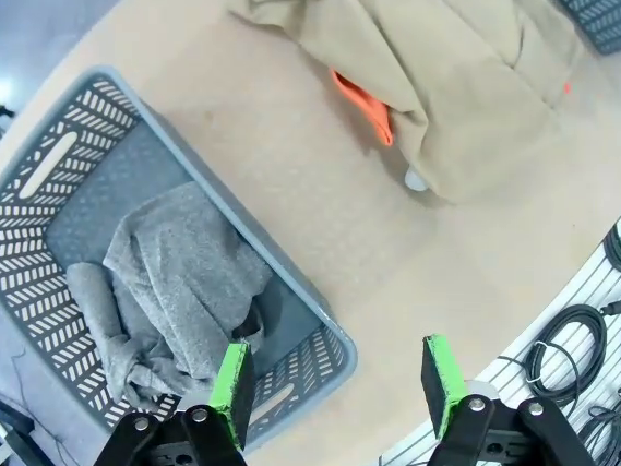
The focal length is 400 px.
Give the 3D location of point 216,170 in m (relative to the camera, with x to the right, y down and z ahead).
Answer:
(-0.093, -0.062, 0.383)

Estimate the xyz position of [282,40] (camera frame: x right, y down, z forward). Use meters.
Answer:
(-0.030, -0.195, 0.370)

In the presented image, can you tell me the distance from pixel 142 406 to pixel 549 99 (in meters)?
0.465

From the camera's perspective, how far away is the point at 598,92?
14.81 inches

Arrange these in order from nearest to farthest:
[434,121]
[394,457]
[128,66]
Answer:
[434,121] → [128,66] → [394,457]

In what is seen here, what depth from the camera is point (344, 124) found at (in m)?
0.379

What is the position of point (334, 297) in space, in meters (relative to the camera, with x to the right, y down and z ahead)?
(0.024, 0.065, 0.395)

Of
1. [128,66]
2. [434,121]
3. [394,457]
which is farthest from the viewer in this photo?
[394,457]

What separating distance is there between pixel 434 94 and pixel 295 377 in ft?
0.891

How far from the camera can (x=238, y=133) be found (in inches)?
14.91

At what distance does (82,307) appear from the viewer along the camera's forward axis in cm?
31.7

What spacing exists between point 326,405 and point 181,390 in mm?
172

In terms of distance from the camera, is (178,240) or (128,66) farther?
(128,66)

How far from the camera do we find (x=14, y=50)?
1175 millimetres

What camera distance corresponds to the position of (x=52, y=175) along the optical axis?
315 millimetres

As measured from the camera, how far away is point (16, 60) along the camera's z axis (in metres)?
1.181

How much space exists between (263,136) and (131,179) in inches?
5.65

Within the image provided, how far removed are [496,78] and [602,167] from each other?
0.225 metres

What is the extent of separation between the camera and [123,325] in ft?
1.120

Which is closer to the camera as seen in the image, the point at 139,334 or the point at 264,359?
the point at 139,334

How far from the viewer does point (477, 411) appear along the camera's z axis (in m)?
0.092

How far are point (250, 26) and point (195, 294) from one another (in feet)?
0.886

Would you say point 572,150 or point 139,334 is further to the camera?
point 572,150
